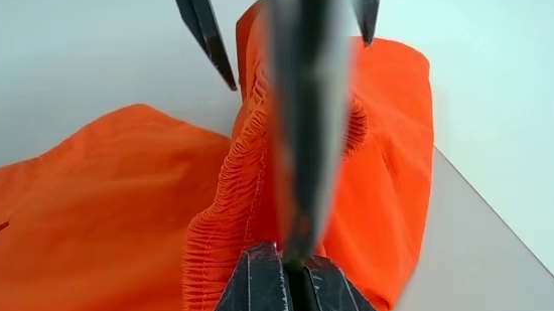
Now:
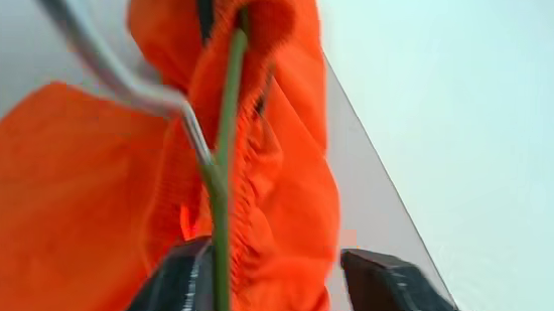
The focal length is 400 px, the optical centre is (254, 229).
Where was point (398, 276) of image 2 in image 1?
on the gripper
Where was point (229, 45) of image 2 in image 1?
moved
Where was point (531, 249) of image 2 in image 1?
out of view
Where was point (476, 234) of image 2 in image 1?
out of view
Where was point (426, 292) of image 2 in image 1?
on the gripper
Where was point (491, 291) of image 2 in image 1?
out of view
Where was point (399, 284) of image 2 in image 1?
on the gripper
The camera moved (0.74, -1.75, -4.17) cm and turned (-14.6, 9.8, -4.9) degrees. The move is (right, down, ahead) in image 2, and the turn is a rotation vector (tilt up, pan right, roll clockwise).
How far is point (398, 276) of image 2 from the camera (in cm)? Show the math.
In image 1: it moves with the camera, so can't triangulate
Depth ≈ 7.6 cm
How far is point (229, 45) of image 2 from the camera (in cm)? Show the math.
In image 1: it moved, so can't triangulate
Depth ≈ 10.4 cm
